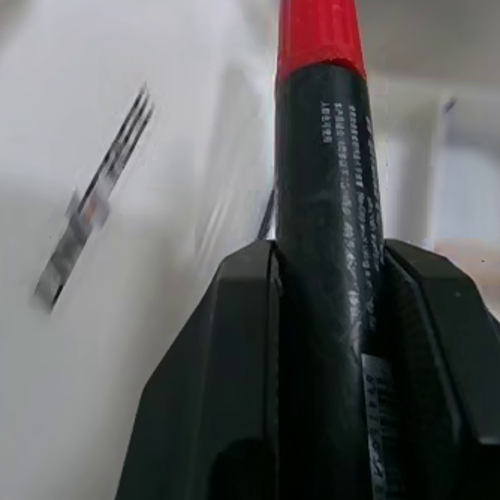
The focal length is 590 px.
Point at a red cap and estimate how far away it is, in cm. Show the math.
Position in the image: (318, 11)
Edge pixels: (280, 27), (357, 23)
Apparent size = √((357 - 280)² + (27 - 23)²) = 77 px
Actual size ≈ 1.6 cm
Depth = focal length × actual size / apparent size = 590 × 1.6 / 77 = 12.3 cm
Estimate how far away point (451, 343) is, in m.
0.07
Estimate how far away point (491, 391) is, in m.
0.06
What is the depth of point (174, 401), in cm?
6.2
